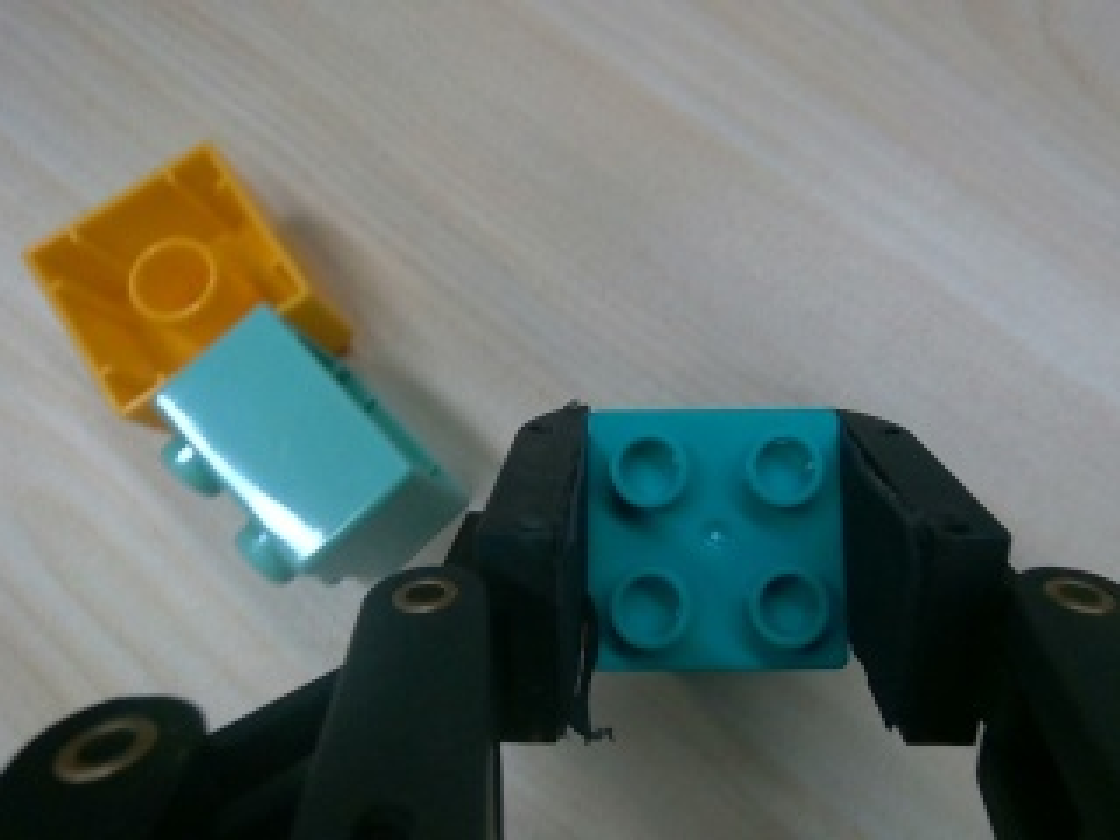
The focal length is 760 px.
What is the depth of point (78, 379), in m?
0.131
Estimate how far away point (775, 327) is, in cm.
13.3
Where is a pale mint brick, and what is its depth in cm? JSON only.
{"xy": [295, 449], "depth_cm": 9.7}
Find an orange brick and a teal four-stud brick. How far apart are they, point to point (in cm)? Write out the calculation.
Orange brick: pixel (166, 278), depth ≈ 11.6 cm
Teal four-stud brick: pixel (715, 537), depth ≈ 9.1 cm
Offset across the image ≈ 8.9 cm
Depth offset = 11.6 - 9.1 = 2.5 cm
Total distance = sqrt(offset across the image^2 + depth offset^2) = sqrt(8.9^2 + 2.5^2) = 9.2 cm
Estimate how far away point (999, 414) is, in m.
0.129
